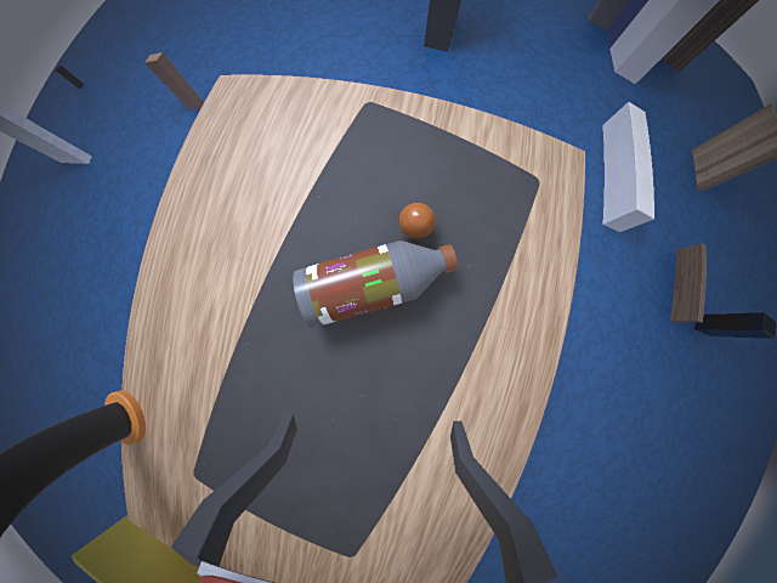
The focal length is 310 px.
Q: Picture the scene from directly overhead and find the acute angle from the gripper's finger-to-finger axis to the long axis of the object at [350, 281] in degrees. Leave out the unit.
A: 17
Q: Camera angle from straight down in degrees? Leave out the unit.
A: 4
